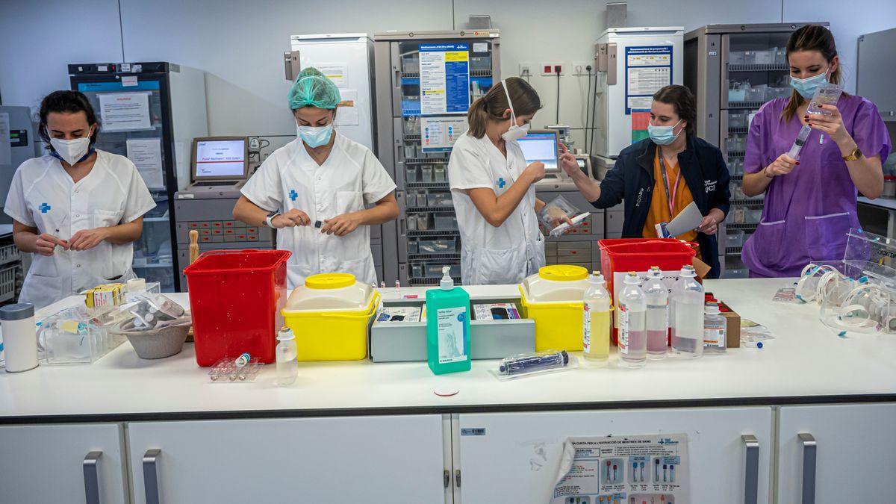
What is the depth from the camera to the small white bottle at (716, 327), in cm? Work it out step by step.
Edges: (715, 301), (714, 352)
Real size parallel to the image plane: about 14.9 cm
Size in the image = sqrt((715 - 714)^2 + (352 - 301)^2) = 51 px
Focal length: about 720 px
Distance = focal length * real size / size in the image = 720 * 14.9 / 51 = 210.4 cm
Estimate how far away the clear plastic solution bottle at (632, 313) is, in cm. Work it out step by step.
Edges: (632, 272), (632, 366)
Real size parallel to the image plane: about 25.8 cm
Size in the image = 366 - 272 = 94 px
Distance = focal length * real size / size in the image = 720 * 25.8 / 94 = 197.6 cm
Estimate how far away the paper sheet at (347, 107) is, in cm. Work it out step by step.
Edges: (347, 89), (347, 126)
Real size parallel to the image plane: about 26.0 cm
Size in the image = 126 - 89 = 37 px
Distance = focal length * real size / size in the image = 720 * 26.0 / 37 = 505.9 cm
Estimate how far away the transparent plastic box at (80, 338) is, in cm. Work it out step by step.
Edges: (37, 338), (124, 338)
Real size parallel to the image plane: about 25.9 cm
Size in the image = 124 - 37 = 87 px
Distance = focal length * real size / size in the image = 720 * 25.9 / 87 = 214.3 cm
